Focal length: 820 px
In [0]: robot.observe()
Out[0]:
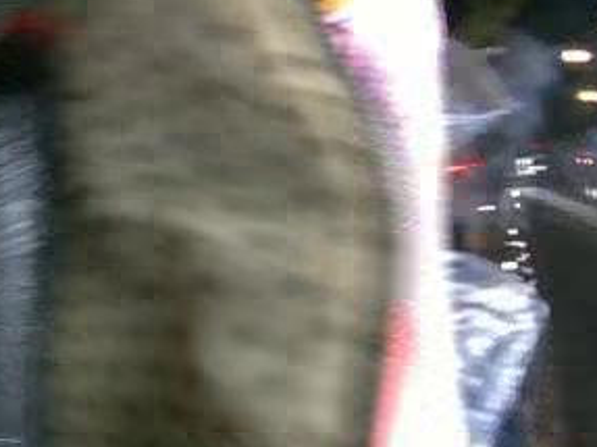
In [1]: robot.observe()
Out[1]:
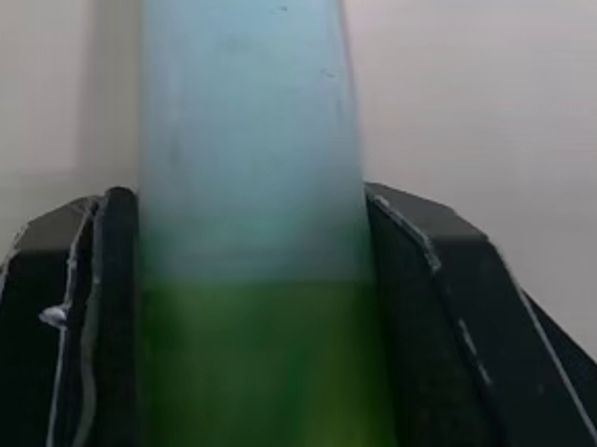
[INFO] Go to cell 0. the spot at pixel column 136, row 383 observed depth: 12 centimetres
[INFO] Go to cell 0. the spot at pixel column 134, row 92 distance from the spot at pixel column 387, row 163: 4 centimetres
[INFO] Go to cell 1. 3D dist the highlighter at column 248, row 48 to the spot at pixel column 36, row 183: 3 centimetres
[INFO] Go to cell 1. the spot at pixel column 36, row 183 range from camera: 10 centimetres
